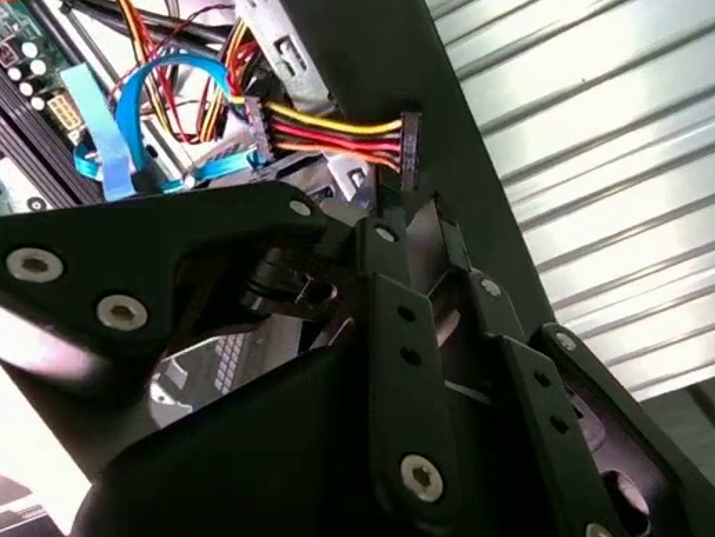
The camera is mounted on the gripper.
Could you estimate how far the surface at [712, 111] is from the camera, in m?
That's 0.343 metres.
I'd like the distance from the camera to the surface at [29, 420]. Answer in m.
0.068 metres from the camera.
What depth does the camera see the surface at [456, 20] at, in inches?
Close to 12.3 inches.
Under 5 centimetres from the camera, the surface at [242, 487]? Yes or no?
no
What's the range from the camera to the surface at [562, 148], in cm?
35.8 centimetres, roughly.
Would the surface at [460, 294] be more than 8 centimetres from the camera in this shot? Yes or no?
yes
